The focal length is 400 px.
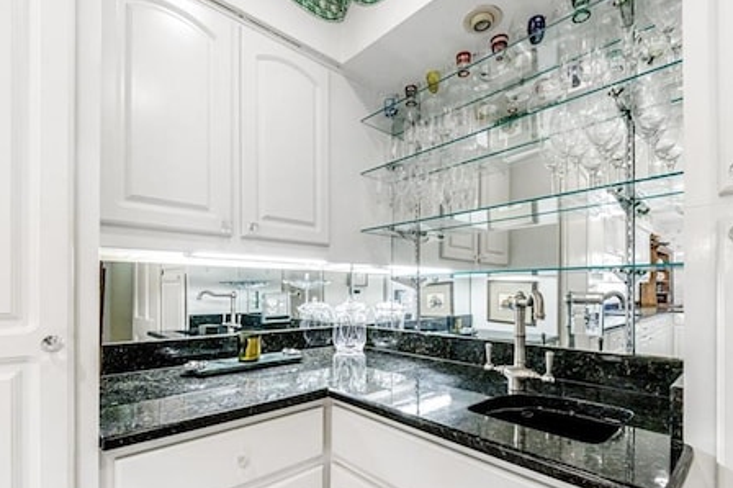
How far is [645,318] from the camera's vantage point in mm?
1143

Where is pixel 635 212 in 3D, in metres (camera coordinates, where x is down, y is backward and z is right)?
(-0.09, -1.19, 0.81)

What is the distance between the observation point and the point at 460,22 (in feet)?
5.10

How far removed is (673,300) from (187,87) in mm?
1638

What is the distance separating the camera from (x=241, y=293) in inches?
68.1

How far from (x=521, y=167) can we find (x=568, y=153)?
307mm

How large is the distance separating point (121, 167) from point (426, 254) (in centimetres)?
121

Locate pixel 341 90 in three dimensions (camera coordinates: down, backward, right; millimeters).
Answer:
(-676, -1877, -111)

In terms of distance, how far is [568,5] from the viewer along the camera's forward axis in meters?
1.40

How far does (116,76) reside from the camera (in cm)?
128

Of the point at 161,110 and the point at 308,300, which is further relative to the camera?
the point at 308,300

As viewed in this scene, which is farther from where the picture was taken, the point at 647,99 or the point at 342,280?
the point at 342,280

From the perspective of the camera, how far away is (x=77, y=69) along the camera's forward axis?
898mm

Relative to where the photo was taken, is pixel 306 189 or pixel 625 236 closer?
pixel 625 236

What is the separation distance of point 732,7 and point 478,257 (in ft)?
3.41

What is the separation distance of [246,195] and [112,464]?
94 centimetres

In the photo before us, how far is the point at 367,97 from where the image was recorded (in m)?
2.00

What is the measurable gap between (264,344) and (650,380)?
4.71ft

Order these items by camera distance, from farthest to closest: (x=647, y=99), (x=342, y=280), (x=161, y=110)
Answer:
(x=342, y=280) → (x=161, y=110) → (x=647, y=99)

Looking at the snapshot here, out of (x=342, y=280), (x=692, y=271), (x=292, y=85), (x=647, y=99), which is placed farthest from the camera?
(x=342, y=280)

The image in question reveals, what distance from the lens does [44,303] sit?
31.2 inches

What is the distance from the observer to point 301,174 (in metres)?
1.68

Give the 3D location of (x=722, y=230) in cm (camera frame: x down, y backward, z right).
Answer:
(-2, -72, 65)
